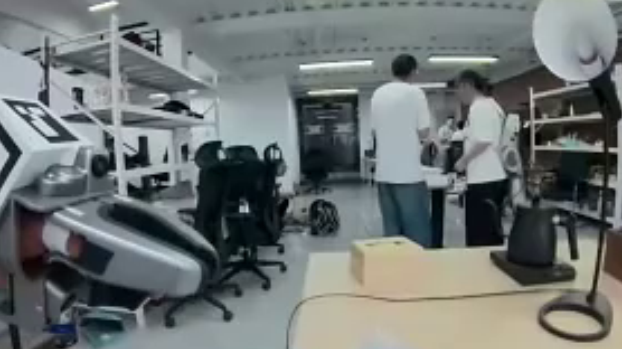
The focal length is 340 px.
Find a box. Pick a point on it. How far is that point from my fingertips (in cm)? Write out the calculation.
Where the fingertips would meet: at (258, 344), depth ≈ 10.7 cm
Box: at (388, 267), depth ≈ 80.3 cm
Forward = object depth - fingertip depth = 80.3 - 10.7 = 69.6 cm
Right of the fingertips ≈ 27.6 cm
Down from the fingertips ≈ 14.9 cm
Straight-line distance = sqrt(forward^2 + right^2 + down^2) = sqrt(69.6^2 + 27.6^2 + 14.9^2) = 76.3 cm
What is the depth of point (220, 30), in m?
4.22
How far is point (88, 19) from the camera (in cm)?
407.7
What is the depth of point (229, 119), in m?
5.18
